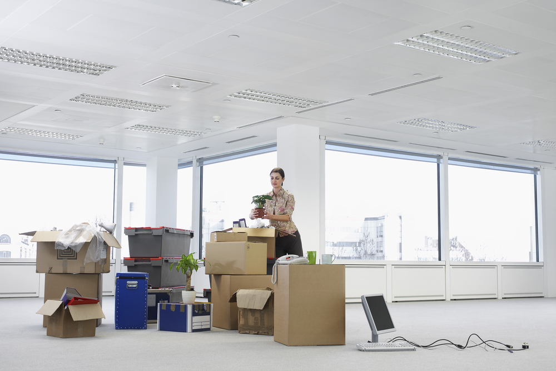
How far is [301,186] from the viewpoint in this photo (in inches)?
314

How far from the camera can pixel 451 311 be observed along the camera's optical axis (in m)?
7.52

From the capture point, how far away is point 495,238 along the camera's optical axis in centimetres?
1077

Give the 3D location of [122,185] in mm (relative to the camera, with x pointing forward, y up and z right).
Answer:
(10828, 0, -3013)

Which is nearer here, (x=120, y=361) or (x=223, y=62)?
(x=120, y=361)

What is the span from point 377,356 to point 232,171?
6711mm

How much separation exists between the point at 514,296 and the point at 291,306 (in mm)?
7942

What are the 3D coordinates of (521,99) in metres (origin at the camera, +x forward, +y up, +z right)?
(6.62, 1.02, 2.89)

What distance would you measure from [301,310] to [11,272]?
7230mm

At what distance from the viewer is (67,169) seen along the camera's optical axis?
34.5 ft

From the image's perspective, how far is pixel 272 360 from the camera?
3.65 m

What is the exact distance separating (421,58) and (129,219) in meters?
7.28

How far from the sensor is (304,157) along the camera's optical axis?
318 inches

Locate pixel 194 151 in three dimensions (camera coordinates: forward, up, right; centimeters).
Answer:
(1036, 64, -154)

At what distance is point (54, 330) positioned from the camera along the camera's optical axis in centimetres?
467

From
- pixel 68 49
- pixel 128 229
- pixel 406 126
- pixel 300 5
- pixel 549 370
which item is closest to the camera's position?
pixel 549 370

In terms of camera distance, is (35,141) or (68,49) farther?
(35,141)

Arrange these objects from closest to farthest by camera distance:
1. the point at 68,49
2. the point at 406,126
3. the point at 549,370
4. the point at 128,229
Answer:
the point at 549,370
the point at 68,49
the point at 128,229
the point at 406,126

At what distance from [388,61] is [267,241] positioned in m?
2.11

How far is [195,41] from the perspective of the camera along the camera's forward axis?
192 inches

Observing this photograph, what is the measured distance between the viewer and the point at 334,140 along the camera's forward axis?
29.5ft

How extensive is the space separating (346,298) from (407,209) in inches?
83.9
